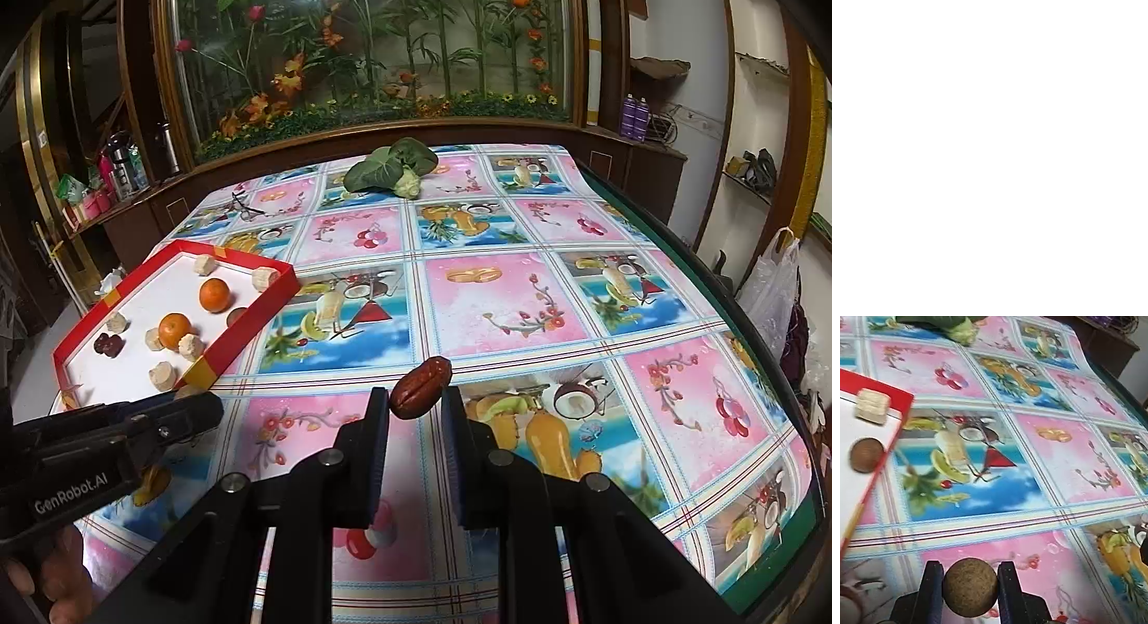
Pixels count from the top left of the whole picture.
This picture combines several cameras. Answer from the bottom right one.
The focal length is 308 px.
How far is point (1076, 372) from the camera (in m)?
0.509
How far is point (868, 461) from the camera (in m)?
0.190
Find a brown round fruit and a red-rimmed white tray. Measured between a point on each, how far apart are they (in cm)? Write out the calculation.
Brown round fruit: pixel (866, 455), depth: about 18.8 cm
Red-rimmed white tray: pixel (874, 483), depth: about 19.4 cm
Offset in the image plane: about 1.8 cm
Depth offset = 19.4 - 18.8 = 0.6 cm
Distance = sqrt(offset in the image plane^2 + depth offset^2) = sqrt(1.8^2 + 0.6^2) = 1.9 cm
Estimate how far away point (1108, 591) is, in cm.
20.7
